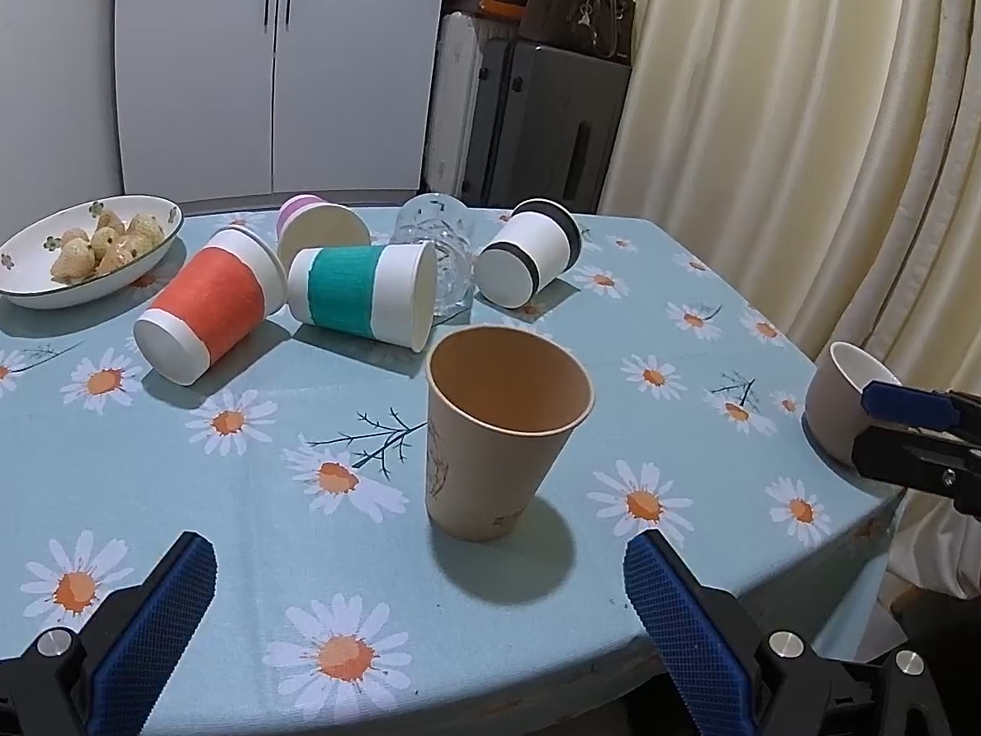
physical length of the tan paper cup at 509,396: 9.7 cm
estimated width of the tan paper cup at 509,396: 5.8 cm
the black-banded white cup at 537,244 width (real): 6.0 cm
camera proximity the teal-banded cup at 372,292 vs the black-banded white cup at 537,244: the teal-banded cup
